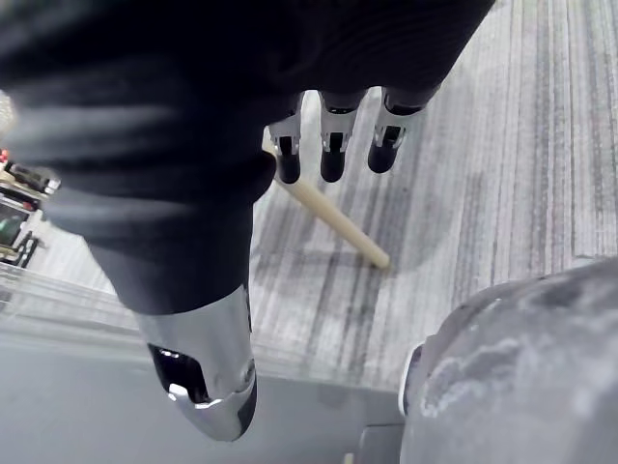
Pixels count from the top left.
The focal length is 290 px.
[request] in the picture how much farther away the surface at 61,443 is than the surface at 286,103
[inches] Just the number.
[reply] 1.7
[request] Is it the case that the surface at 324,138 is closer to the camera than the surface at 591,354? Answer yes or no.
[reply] No
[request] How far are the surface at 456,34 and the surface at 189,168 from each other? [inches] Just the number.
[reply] 2.6
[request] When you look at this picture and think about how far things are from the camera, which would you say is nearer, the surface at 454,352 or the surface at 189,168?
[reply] surface at 189,168
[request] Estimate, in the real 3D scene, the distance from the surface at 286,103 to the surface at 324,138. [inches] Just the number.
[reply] 3.8
